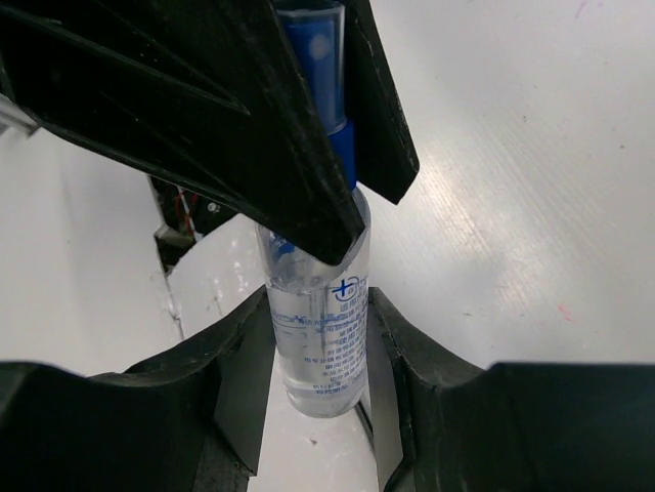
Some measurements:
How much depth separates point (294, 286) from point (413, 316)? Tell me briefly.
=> Point (413, 316) is 23.0 centimetres farther back.
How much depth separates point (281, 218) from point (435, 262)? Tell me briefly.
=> Point (435, 262) is 25.8 centimetres farther back.
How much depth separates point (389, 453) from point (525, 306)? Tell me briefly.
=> Point (525, 306) is 23.1 centimetres farther back.
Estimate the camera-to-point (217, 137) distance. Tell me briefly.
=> 8.2 centimetres from the camera.
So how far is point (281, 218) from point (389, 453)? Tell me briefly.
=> About 5.3 centimetres, straight-line.
